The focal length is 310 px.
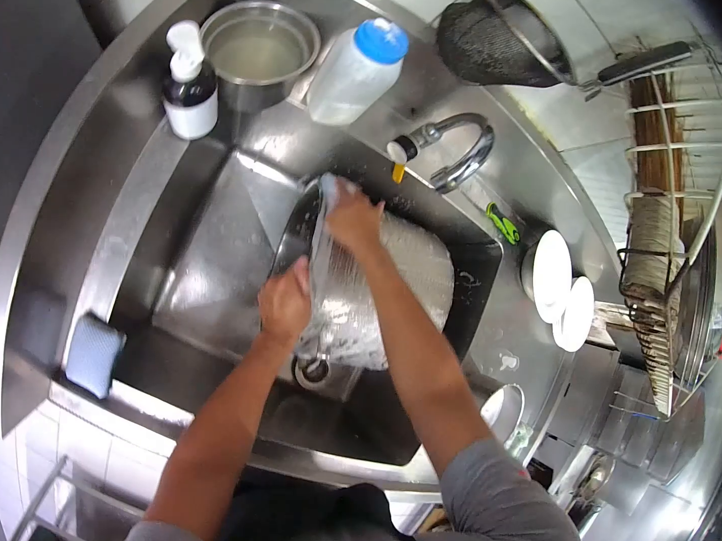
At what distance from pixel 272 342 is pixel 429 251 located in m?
0.34

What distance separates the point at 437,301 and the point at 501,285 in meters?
0.18

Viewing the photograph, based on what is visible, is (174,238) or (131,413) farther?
(174,238)

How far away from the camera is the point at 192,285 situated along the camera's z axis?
0.70 metres

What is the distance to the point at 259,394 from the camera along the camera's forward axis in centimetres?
36.1

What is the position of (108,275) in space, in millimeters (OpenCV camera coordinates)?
(-346, 0, 326)

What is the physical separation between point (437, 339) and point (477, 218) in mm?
316

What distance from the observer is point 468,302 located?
65.2cm

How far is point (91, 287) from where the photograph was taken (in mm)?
312

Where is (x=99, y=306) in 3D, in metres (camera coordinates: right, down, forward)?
(-0.365, 0.043, 0.321)

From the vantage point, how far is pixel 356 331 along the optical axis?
1.703ft

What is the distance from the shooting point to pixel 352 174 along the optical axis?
2.043 ft

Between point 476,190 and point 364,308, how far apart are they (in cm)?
32.7

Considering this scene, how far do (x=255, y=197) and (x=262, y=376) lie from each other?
1.721 feet

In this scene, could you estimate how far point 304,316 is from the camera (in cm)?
43.2

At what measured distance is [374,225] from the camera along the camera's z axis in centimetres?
45.5

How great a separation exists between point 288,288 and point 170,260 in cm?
43.1

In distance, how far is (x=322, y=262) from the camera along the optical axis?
47.0 centimetres

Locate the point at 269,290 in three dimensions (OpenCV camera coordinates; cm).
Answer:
(-13.2, 2.8, 43.4)
